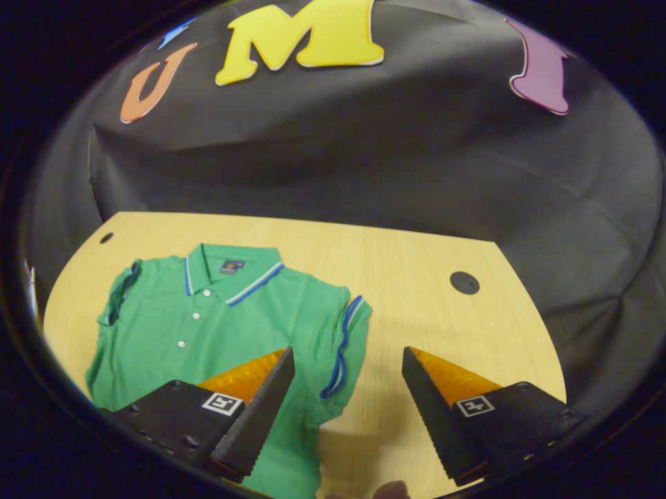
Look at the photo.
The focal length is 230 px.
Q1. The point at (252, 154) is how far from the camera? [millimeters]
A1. The camera is 382 mm from the point at (252, 154).

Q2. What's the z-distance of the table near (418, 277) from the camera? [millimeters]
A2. 314 mm or so.

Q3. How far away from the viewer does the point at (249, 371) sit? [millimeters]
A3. The point at (249, 371) sits about 104 mm away.

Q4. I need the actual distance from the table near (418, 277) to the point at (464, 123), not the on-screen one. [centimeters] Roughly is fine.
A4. Best guess: 31 cm.

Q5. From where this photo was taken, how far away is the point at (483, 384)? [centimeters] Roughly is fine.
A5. The point at (483, 384) sits about 7 cm away.

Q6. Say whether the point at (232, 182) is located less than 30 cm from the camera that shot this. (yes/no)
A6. No.

